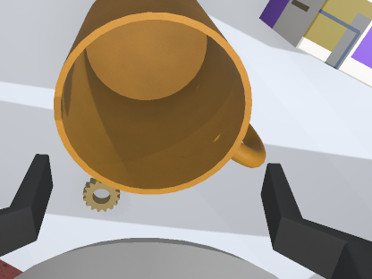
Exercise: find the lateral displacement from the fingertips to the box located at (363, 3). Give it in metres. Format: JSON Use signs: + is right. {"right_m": 0.100}
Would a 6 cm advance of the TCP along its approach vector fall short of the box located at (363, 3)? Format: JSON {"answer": true}
